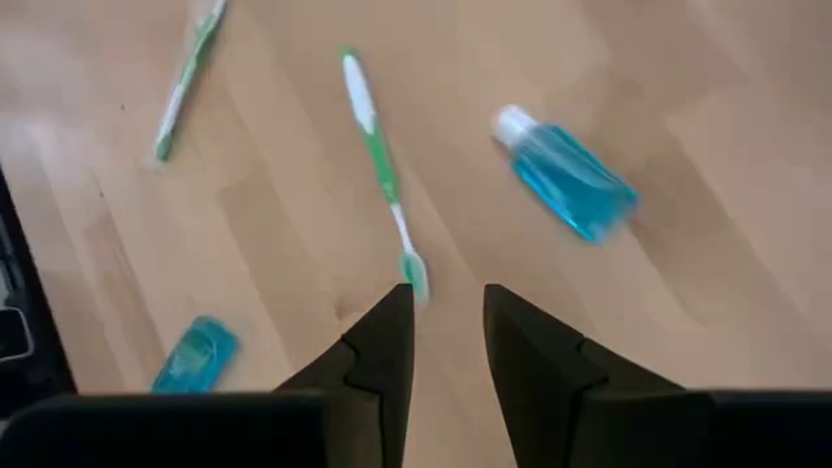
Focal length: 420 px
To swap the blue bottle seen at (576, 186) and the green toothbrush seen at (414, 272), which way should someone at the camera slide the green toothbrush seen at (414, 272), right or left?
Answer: right
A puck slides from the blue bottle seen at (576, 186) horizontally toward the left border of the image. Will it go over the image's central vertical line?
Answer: yes
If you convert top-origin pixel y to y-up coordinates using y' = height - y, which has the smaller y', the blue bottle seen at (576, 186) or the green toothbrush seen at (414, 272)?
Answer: the green toothbrush
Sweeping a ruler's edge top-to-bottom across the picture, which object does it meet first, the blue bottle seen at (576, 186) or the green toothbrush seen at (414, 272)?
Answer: the blue bottle
